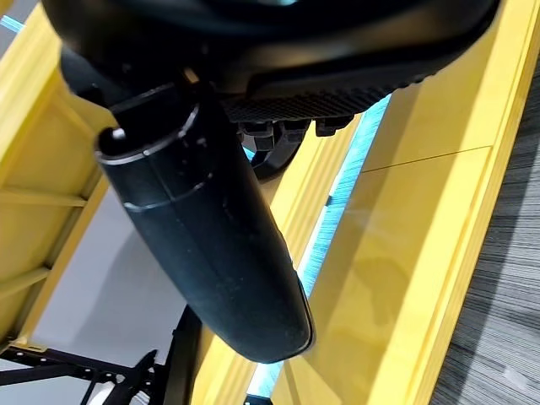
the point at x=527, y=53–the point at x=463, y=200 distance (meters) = 0.316
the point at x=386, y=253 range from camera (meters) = 0.583
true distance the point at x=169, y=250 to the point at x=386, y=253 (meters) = 0.608
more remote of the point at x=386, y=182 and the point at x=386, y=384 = point at x=386, y=182
